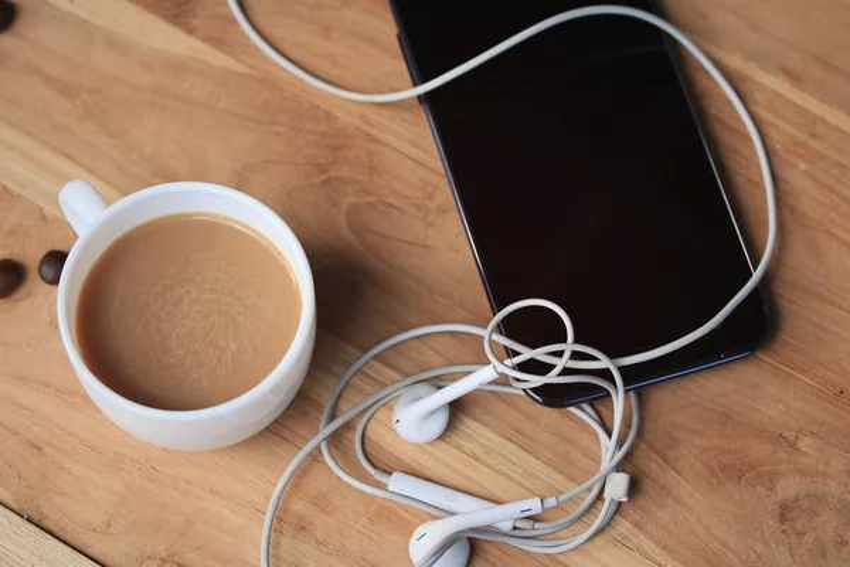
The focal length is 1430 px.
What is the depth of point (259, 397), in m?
0.409
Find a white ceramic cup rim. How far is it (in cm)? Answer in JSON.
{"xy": [269, 377], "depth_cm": 41.0}
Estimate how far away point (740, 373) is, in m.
0.474
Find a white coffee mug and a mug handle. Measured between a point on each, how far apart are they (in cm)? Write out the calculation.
White coffee mug: at (142, 211), depth: about 42.7 cm
Mug handle: at (81, 204), depth: about 42.6 cm
Gap in the image plane: about 1.8 cm
Depth gap = 42.7 - 42.6 = 0.1 cm
Straight-line distance = sqrt(gap in the image plane^2 + depth gap^2) = sqrt(1.8^2 + 0.1^2) = 1.8 cm
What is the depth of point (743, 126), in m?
0.496
